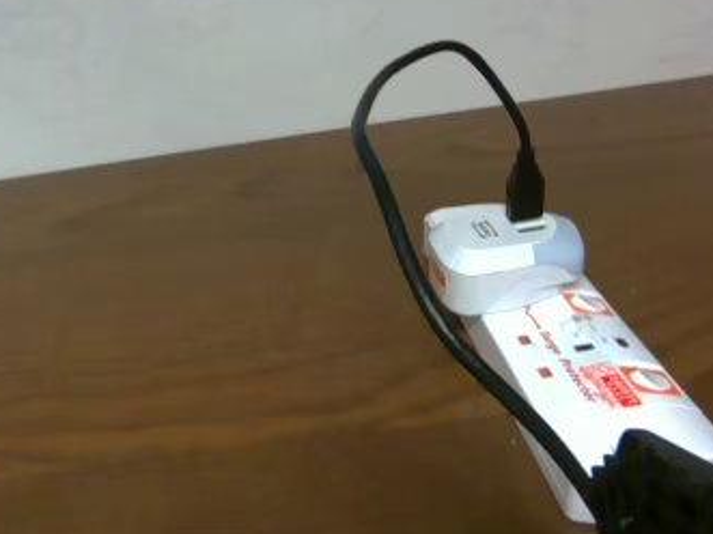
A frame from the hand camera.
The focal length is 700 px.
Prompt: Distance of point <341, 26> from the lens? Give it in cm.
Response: approximately 56.5 centimeters

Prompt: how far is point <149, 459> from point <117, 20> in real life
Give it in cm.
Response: approximately 36.7 centimeters

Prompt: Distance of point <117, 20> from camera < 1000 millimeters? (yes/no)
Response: yes

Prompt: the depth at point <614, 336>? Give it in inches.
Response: approximately 13.1 inches

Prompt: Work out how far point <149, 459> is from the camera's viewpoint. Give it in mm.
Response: approximately 307 millimeters

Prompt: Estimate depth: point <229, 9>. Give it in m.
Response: approximately 0.538 meters

